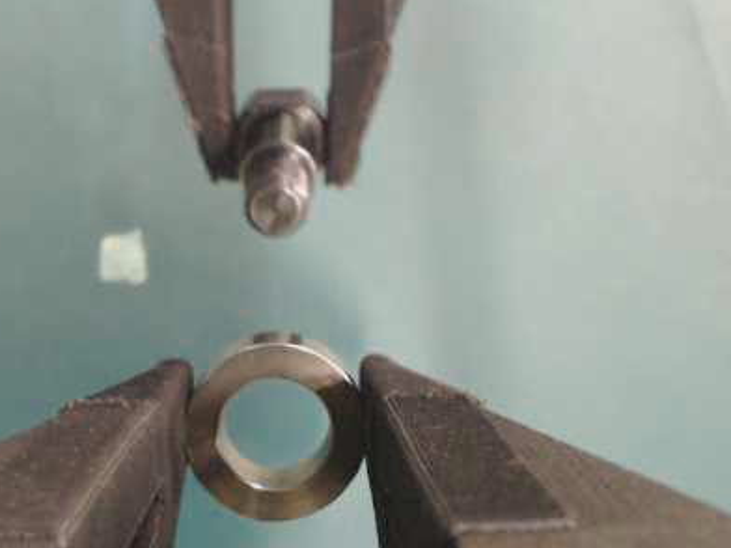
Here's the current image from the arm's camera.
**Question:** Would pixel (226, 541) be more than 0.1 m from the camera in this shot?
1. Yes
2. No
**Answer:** 1

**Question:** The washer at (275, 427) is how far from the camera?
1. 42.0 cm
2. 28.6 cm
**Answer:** 2

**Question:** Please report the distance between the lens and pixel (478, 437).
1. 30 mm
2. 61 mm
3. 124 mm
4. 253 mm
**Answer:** 3

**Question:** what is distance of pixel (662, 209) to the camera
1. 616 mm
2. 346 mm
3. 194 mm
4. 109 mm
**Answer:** 2

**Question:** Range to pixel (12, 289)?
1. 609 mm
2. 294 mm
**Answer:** 2

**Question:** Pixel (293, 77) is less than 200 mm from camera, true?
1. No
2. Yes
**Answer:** 1

